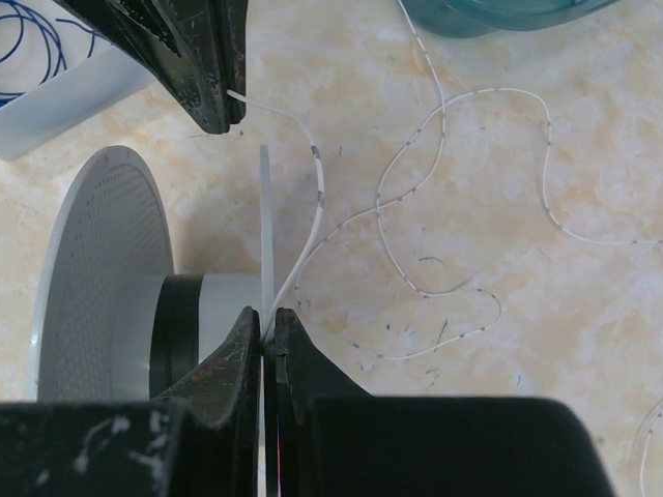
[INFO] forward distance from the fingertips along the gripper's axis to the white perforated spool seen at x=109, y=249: 3.3 cm
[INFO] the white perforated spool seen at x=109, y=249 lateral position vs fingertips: left: 6.5 cm
